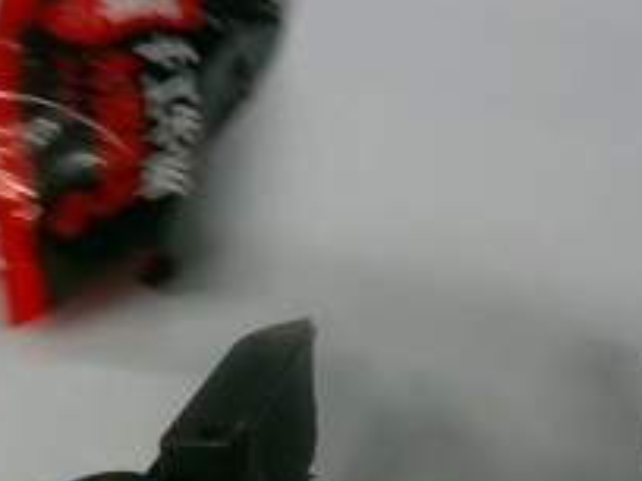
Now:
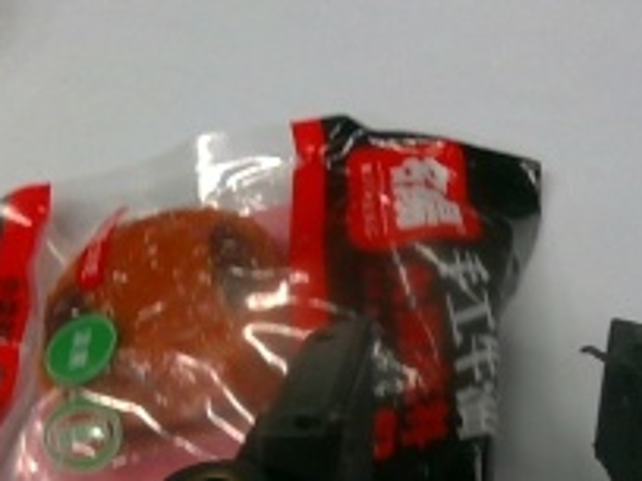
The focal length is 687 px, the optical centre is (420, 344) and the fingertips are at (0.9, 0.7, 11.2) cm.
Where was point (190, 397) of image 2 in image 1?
out of view
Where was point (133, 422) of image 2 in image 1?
out of view
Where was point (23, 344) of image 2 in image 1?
out of view
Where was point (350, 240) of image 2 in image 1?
[50, 31]
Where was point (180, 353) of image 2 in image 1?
out of view
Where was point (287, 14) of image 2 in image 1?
out of view
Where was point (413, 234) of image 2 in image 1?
[122, 24]
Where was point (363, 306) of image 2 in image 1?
[54, 91]
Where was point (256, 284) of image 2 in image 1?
out of view
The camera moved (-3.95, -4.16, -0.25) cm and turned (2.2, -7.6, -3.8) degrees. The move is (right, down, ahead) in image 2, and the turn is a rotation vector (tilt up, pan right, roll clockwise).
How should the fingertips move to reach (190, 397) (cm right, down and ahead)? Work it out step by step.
In image 1: out of view, so can't triangulate
Estimated depth ≈ 15.2 cm
Right of the camera = (x − centre x) × depth / focal length = (190 − 420) × 15.2 / 687 = -5.1 cm
Down from the camera = (y − centre y) × depth / focal length = (397 − 344) × 15.2 / 687 = 1.2 cm
Offset = (right, down, depth) − fingertips = (-5.1, 1.2, 15.2) − (0.9, 0.7, 11.2) = (-6.0, 0.5, 4.0) cm
Between the fingers? no
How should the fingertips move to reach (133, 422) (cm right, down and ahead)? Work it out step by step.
In image 1: out of view, so can't triangulate
Estimated depth ≈ 15.1 cm
Right of the camera = (x − centre x) × depth / focal length = (133 − 420) × 15.1 / 687 = -6.3 cm
Down from the camera = (y − centre y) × depth / focal length = (422 − 344) × 15.1 / 687 = 1.7 cm
Offset = (right, down, depth) − fingertips = (-6.3, 1.7, 15.1) − (0.9, 0.7, 11.2) = (-7.2, 1.0, 3.9) cm
Between the fingers? no
